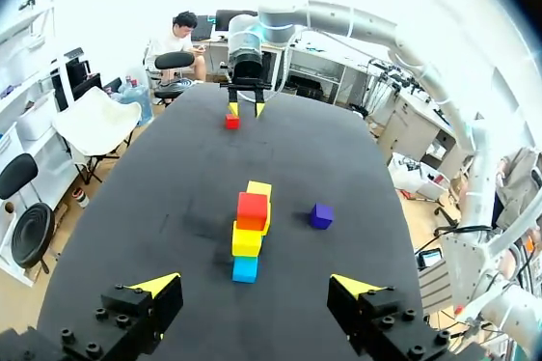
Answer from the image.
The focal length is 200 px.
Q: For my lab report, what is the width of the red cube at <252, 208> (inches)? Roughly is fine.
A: 1 inch
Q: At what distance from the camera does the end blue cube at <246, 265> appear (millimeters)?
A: 257 millimeters
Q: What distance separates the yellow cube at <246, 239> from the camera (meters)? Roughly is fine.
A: 0.22 meters
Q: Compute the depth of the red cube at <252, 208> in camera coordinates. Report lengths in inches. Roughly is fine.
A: 8 inches
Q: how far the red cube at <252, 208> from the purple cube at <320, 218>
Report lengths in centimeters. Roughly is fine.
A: 16 centimeters
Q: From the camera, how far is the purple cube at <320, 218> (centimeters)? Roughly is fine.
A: 32 centimeters
